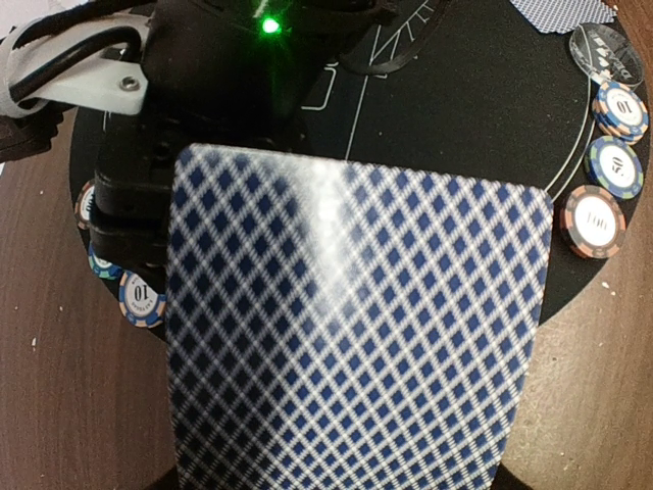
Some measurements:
distance camera the surface at [281, 311]
A. 2.0 inches
B. 2.8 inches
=> A.
Say the depth of the surface at [239, 95].
A. 1.5 inches
B. 0.3 inches
C. 0.7 inches
D. 3.1 inches
=> D.
which is nearer, the surface at [189, 132] or the surface at [151, 360]
A. the surface at [189, 132]
B. the surface at [151, 360]
=> A.
Tell me how far it is between the surface at [277, 235] and the surface at [151, 360].
A. 11.7 inches
B. 18.9 inches
C. 7.3 inches
D. 30.5 inches
=> C.
I want to know how far the surface at [277, 235] is from the camera.
A. 1.9 inches
B. 3.0 inches
=> A.
What's the distance between the surface at [189, 132] and the surface at [141, 64]?
A. 1.1 inches
B. 0.6 inches
=> A.
Depth of the surface at [208, 22] from the viewer?
A. 2.4 inches
B. 4.5 inches
=> A.
How far does the surface at [141, 64] lie from the point of view of this shot?
A. 21.2 inches
B. 5.9 inches
C. 11.2 inches
D. 3.1 inches
=> D.
